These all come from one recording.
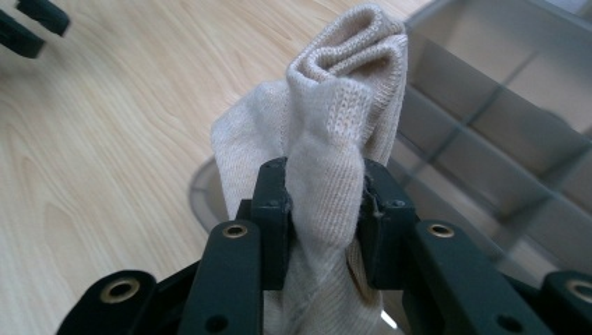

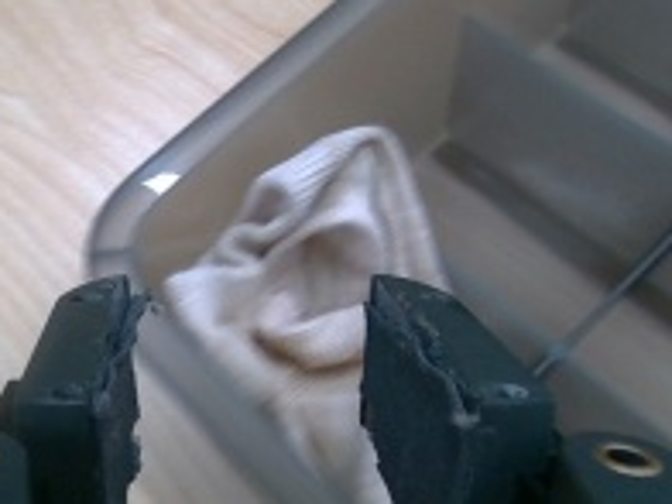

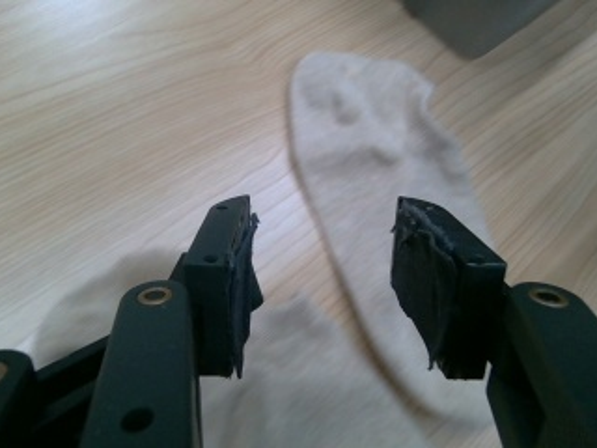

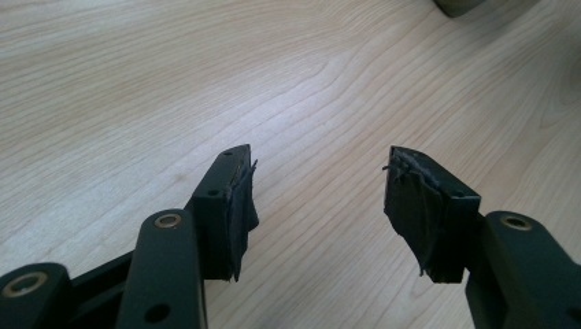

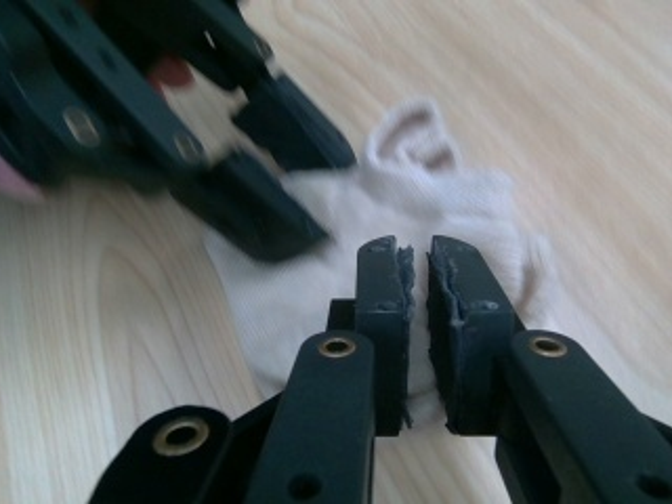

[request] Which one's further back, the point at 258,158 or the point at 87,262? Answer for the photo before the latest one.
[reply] the point at 258,158
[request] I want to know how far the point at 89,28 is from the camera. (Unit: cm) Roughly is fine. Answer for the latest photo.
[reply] 11cm
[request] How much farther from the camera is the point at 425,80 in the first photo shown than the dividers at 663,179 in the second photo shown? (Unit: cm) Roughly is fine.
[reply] 10cm
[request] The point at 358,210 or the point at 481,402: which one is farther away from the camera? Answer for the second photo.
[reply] the point at 358,210
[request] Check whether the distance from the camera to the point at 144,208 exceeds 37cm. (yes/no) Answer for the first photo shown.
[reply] no
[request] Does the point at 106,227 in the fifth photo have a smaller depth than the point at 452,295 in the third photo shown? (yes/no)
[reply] no
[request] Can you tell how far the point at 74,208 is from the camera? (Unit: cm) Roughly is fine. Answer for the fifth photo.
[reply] 19cm
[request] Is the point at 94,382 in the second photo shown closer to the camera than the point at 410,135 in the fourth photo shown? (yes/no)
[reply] yes
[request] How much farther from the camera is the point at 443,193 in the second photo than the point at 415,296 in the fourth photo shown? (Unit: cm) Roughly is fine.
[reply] 9cm
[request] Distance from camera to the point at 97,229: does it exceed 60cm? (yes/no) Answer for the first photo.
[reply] no
